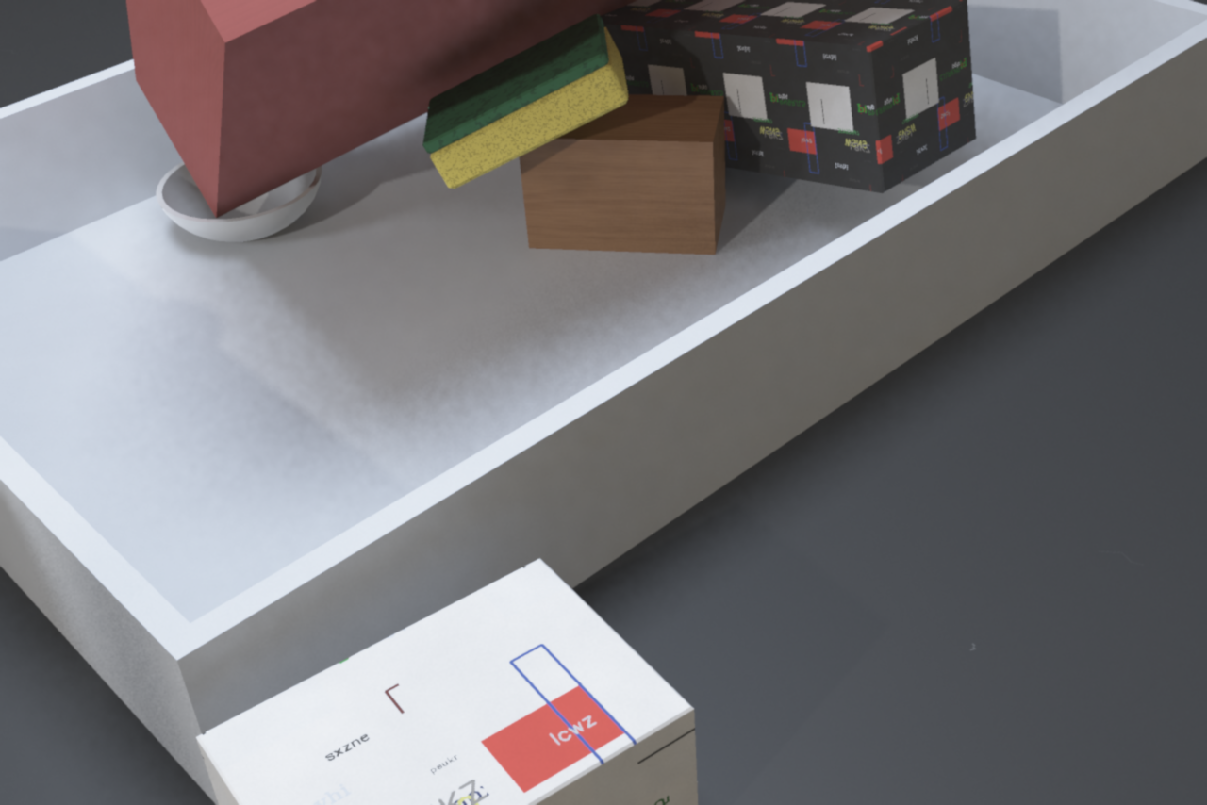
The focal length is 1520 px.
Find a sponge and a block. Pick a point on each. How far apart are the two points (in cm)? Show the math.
Sponge: at (524, 102), depth ≈ 68.5 cm
Block: at (632, 180), depth ≈ 72.5 cm
Gap in the image plane ≈ 5.7 cm
Depth gap = 72.5 − 68.5 = 4.0 cm
Straight-line distance = √(gap in the image plane² + depth gap²) = √(5.7² + 4.0²) = 7.0 cm
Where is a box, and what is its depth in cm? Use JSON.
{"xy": [813, 80], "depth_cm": 70.3}
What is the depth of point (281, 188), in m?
0.811
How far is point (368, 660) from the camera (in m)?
0.460
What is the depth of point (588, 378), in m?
0.668
